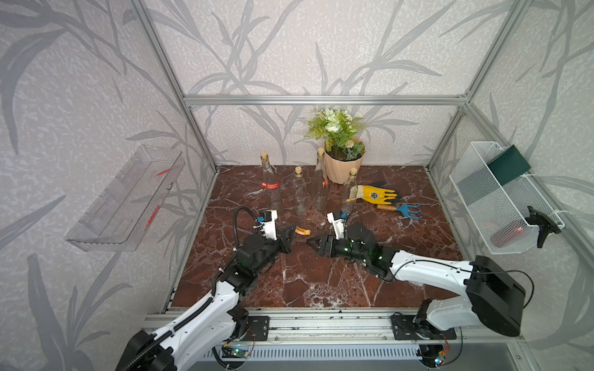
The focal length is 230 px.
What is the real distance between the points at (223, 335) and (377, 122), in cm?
100.1
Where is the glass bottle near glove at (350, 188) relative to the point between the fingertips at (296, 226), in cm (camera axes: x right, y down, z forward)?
23.2, -12.7, 29.3
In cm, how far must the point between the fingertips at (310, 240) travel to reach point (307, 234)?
3.3
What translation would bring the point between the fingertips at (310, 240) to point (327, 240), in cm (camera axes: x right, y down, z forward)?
5.1, -1.8, -7.3
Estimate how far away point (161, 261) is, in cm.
85.4
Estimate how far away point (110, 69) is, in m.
0.65
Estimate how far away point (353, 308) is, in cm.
80.3
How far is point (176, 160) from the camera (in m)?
0.74
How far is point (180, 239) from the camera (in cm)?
97.5
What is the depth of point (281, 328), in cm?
76.3
